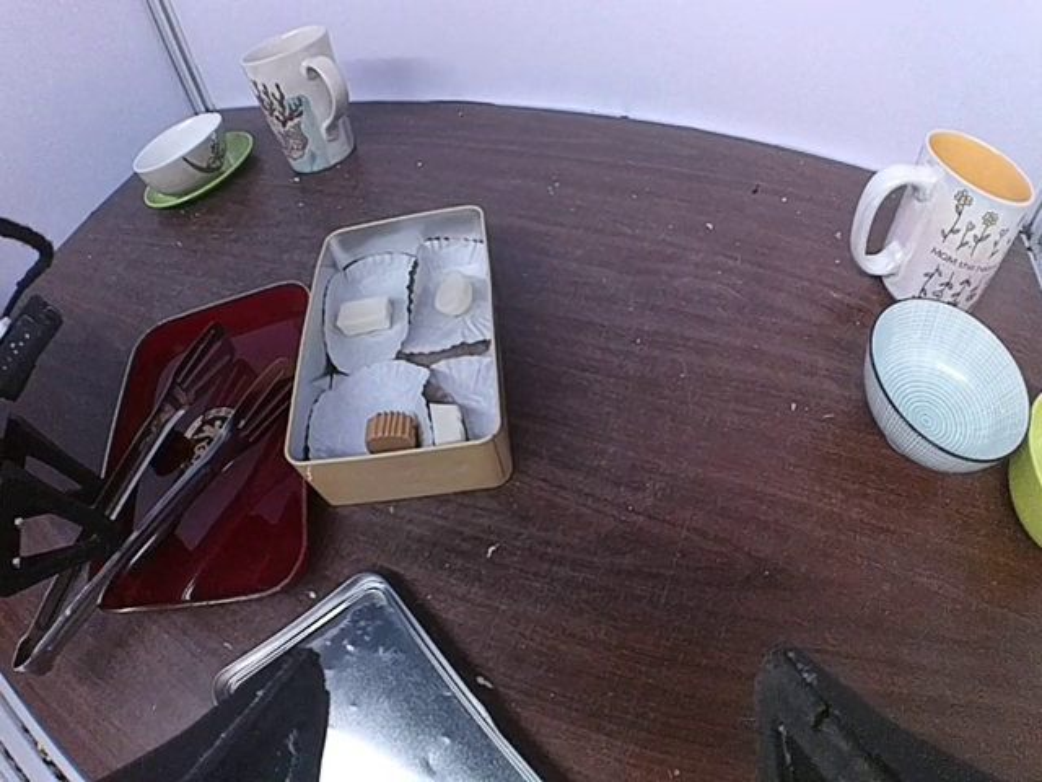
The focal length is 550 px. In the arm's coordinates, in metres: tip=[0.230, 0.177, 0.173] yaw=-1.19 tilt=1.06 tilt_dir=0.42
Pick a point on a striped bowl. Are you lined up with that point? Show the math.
Striped bowl: at (946, 391)
Spot straight below the gripper: (571, 721)
Offset right in the image ≈ 0.249 m
Offset up in the image ≈ 0.152 m
Image right, in the arm's axes = (cos(yaw), sin(yaw)) = (cos(-1.19), sin(-1.19)) = (0.372, -0.928)
Image up, in the arm's axes = (-sin(yaw), cos(yaw)) = (0.928, 0.372)
Move = offset right × image right + offset up × image up = 0.249 × (0.372, -0.928) + 0.152 × (0.928, 0.372) = (0.234, -0.175) m
Goal = tip + move = (0.230, 0.177) + (0.234, -0.175) = (0.464, 0.002) m
Length of the move = √(0.234² + (-0.175)²) = 0.292 m
Lined up (within 0.02 m)? 0.292 ≥ 0.02, so no
